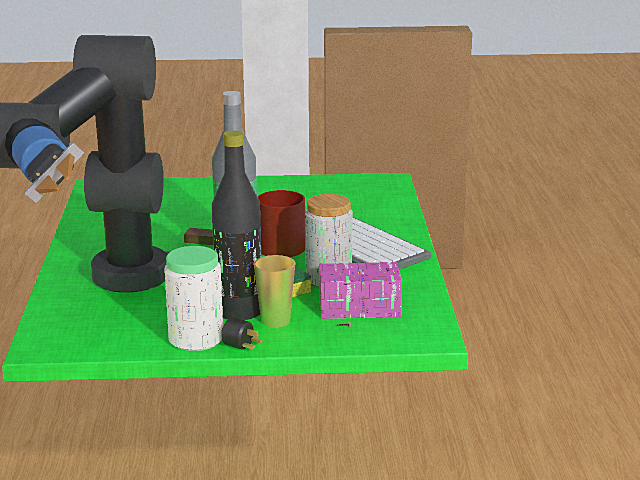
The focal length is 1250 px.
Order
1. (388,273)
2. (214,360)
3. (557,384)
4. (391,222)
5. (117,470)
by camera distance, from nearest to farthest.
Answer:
(214,360) < (388,273) < (391,222) < (117,470) < (557,384)

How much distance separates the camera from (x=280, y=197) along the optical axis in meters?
2.26

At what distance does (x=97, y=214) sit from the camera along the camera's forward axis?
2.41 metres

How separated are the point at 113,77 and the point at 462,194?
2147 mm

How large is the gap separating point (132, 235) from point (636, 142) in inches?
140.75

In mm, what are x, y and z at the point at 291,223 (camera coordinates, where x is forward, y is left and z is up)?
(2196, 50, 29)

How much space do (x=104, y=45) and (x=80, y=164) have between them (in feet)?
10.22

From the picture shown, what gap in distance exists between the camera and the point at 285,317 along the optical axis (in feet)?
6.45

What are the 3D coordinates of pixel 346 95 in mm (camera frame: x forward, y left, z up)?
(3805, -81, 441)

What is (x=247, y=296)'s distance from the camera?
197.6 centimetres

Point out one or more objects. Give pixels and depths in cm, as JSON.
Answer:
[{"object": "block", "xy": [199, 236], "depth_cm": 227.0}, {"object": "cup", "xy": [275, 289], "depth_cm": 193.3}]

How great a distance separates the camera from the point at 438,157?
3.90 meters

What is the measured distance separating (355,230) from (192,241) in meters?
0.30

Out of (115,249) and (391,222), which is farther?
(391,222)

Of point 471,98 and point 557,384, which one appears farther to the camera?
point 471,98

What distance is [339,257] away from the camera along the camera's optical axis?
6.795 ft

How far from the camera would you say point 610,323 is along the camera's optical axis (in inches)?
145.08

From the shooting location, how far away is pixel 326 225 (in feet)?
6.71
